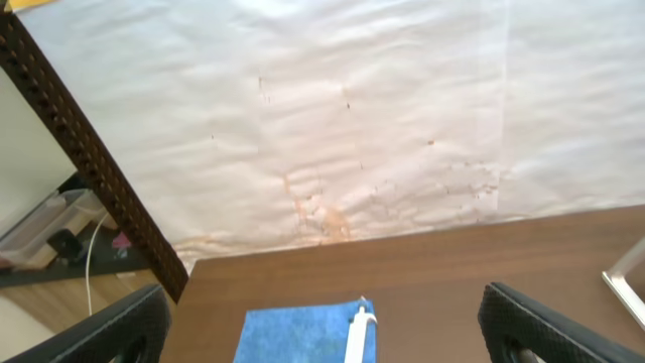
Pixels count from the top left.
In this image, the depth of the cloth at <293, 333> is roughly 27.2 inches.
Looking through the camera, the spot at pixel <447, 326> is about 25.0 inches away.
In terms of distance to the camera, between the spot at pixel <268, 325> and the spot at pixel <88, 225> the larger belongs to the spot at pixel <88, 225>.
